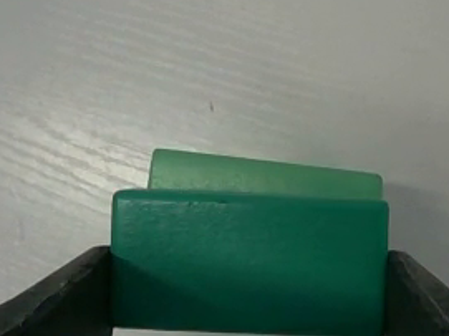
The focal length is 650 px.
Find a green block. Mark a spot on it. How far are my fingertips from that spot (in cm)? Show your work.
Where the fingertips would meet: at (247, 265), depth ≈ 14.9 cm
Green block: at (237, 262), depth ≈ 13.9 cm
Ahead = object depth - fingertip depth = 13.9 - 14.9 = -1.0 cm
Right of the fingertips ≈ -0.2 cm
Down from the fingertips ≈ -0.2 cm
Distance = √(ahead² + right² + down²) = √((-1.0)² + (-0.2)² + (-0.2)²) = 1.0 cm
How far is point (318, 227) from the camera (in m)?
0.139
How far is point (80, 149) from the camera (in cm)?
22.6
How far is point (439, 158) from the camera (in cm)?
21.9
